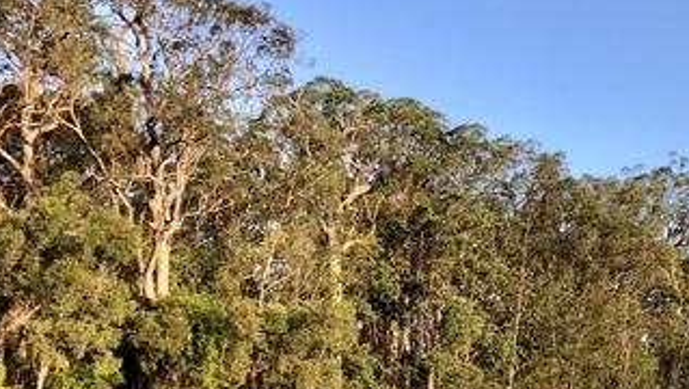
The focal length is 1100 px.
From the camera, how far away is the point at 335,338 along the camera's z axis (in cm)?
6646

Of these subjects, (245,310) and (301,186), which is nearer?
(245,310)

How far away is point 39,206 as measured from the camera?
186 feet

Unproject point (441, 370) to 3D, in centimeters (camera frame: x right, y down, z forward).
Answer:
(649, 1181, 7306)

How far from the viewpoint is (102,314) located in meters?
58.2

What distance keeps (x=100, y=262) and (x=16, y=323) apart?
510 cm

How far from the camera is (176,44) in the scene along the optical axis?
68.0 metres

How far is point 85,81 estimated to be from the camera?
6082cm

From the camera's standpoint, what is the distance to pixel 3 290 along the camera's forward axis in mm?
57529

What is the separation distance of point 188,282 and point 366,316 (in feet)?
42.3

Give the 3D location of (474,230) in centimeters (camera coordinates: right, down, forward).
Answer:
(936, 257, 7898)

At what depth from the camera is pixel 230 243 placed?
7448cm

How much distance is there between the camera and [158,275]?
2670 inches

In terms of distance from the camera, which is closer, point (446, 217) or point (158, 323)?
point (158, 323)

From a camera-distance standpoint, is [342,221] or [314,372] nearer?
[314,372]

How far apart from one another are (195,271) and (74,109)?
44.5 feet

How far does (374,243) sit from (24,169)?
25608mm

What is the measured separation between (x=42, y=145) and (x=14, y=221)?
1829 centimetres

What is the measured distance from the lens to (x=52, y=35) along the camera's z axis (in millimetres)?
58367

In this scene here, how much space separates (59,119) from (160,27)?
8.62 metres

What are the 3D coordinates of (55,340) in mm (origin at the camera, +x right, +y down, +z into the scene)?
(-14364, 7348, 56856)
